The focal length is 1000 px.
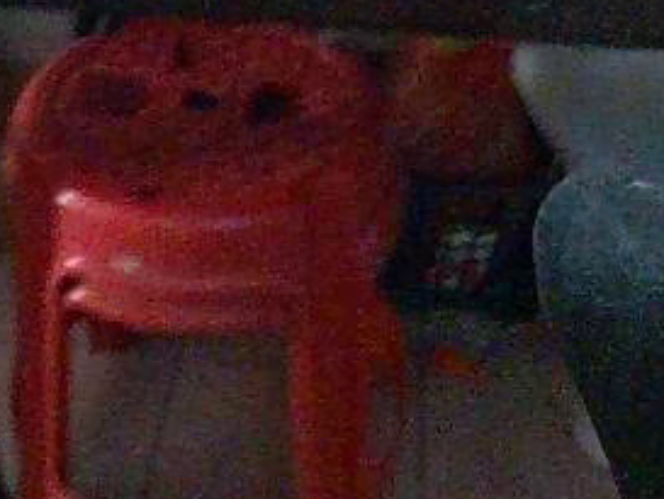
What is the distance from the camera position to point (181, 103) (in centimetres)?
73.1

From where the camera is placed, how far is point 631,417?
0.09 m

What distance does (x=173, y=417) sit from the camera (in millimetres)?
1047

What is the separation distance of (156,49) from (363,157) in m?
0.19

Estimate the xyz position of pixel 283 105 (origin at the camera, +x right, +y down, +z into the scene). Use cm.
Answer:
(-3.7, -10.8, 74.7)

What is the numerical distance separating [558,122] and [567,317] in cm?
93.3

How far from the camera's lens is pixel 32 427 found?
0.81m

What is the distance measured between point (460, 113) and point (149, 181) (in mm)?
488

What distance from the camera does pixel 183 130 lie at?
0.70 m

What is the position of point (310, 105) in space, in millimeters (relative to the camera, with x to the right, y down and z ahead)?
(-17, -107, 739)

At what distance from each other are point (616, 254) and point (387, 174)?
641 millimetres

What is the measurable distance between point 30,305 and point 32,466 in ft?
0.61

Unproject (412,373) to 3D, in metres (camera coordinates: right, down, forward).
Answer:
(0.083, 0.134, 1.128)

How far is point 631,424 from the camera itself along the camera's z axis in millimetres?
87

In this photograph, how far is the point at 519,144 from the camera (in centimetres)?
108.2

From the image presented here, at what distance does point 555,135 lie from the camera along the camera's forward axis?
38.99 inches

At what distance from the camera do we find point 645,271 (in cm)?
8.4
